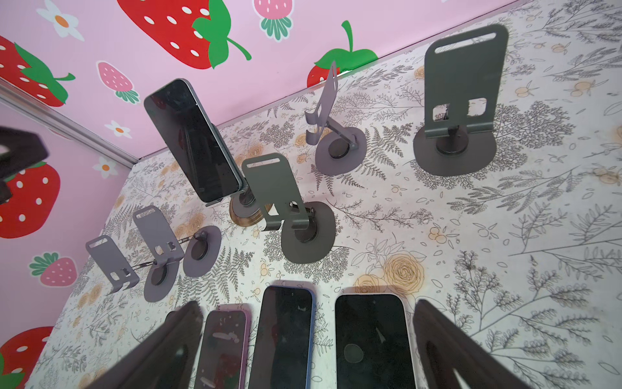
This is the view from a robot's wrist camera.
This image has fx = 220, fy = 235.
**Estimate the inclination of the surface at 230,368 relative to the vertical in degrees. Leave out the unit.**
88

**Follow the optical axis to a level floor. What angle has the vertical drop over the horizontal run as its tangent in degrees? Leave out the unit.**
52

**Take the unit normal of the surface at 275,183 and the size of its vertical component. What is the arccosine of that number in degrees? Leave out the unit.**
64

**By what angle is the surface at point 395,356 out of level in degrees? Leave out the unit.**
4

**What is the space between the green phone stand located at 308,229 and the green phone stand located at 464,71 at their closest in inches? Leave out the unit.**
5

